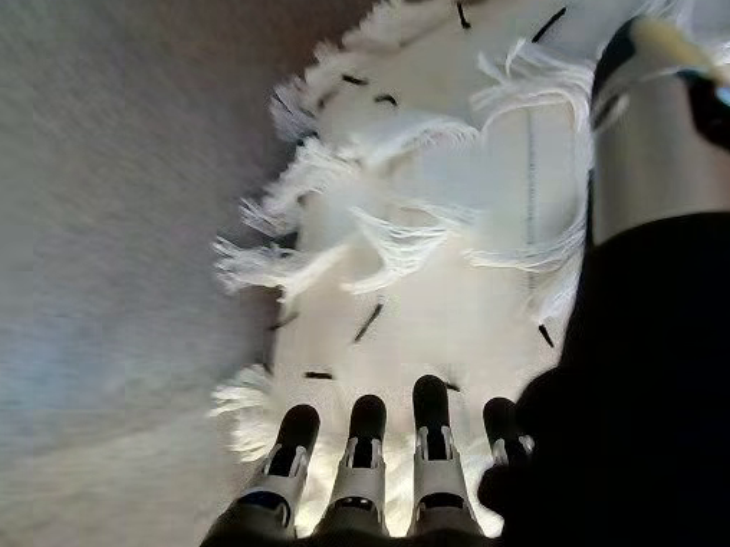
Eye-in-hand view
1. How far from the camera would you say the spot at pixel x=404, y=447 is in cm?
Approximately 22.9 cm.
2. Taking the spot at pixel x=382, y=174 as the reference, how far behind it is the spot at pixel x=242, y=98 in depth in cm?
By about 14.7 cm.
3. What's the length of the vector from the spot at pixel x=382, y=174 to the spot at pixel x=404, y=412 in cm?
I'd say 13.0 cm.
4. how far is the spot at pixel x=242, y=98 from the spot at pixel x=474, y=122 in real life
(Unit: cm)
24.9 cm
